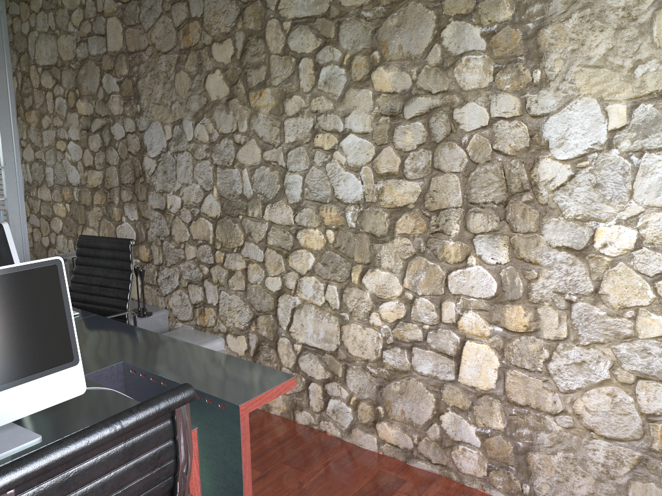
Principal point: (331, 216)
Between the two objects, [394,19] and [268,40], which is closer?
[394,19]

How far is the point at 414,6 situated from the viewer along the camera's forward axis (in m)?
2.41

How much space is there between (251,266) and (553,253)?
5.43 ft

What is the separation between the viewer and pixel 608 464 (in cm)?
216

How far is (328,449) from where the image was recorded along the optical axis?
2856mm

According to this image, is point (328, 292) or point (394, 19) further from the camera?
point (328, 292)

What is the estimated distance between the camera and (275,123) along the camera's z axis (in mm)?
2965

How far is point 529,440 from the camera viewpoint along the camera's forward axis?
92.1 inches

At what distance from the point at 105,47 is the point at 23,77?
3.87ft

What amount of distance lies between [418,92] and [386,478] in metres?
1.74

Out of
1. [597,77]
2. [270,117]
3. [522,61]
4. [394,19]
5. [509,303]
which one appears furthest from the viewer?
[270,117]

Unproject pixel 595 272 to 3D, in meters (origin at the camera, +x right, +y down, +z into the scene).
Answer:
(0.97, 0.21, 2.11)

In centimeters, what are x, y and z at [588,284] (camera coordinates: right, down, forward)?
(96, 25, 212)

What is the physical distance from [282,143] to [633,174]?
1632 mm

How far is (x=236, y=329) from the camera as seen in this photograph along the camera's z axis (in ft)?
11.0

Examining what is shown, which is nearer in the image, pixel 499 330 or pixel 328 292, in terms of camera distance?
pixel 499 330

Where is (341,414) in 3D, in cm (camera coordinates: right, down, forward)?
(5, 102, 294)

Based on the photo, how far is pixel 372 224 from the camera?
105 inches

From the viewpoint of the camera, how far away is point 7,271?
158cm

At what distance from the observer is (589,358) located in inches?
84.7

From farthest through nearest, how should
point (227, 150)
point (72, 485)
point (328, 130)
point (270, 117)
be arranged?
1. point (227, 150)
2. point (270, 117)
3. point (328, 130)
4. point (72, 485)

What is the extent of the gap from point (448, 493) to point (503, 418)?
0.42m

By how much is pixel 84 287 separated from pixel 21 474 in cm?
243
